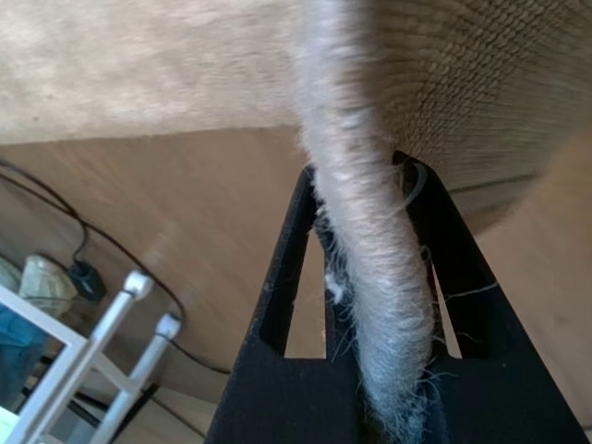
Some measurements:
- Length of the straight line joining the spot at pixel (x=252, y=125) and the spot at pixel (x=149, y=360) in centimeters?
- 76.3cm.
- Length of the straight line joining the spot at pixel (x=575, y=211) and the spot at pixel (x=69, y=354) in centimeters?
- 82.7cm.
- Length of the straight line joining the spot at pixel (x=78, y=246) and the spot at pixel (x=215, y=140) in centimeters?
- 61.0cm.
